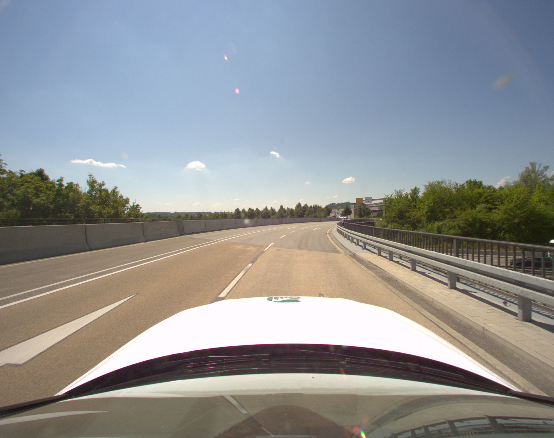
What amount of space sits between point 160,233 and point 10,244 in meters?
7.69

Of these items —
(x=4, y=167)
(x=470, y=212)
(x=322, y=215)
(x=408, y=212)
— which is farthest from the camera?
(x=322, y=215)

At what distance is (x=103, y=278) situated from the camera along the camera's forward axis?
5.14 metres

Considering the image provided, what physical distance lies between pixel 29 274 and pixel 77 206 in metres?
12.7

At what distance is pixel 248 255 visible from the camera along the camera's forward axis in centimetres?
858

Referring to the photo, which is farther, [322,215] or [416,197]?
[322,215]

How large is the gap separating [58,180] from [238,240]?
13257mm

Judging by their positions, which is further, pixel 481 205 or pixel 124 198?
pixel 481 205

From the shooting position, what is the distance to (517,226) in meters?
38.6

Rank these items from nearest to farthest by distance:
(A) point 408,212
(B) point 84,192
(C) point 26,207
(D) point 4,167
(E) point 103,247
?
1. (E) point 103,247
2. (C) point 26,207
3. (D) point 4,167
4. (B) point 84,192
5. (A) point 408,212

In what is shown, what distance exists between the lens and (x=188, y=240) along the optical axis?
1399 cm

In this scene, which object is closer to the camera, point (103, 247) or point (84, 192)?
point (103, 247)

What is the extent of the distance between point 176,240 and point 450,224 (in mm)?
54123

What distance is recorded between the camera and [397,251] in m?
6.09

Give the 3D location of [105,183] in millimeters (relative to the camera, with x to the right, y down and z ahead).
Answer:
(-14884, -2832, 17574)

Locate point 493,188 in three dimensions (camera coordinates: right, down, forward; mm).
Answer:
(45927, -6324, 44748)

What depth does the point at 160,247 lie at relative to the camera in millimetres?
10556

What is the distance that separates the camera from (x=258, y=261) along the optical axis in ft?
24.2

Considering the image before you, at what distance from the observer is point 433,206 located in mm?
52857

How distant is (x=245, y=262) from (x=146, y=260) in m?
3.58

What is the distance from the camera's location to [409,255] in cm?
545

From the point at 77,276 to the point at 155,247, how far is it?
5498mm

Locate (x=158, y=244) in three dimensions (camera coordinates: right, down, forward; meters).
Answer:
(-7.12, 1.51, 12.09)
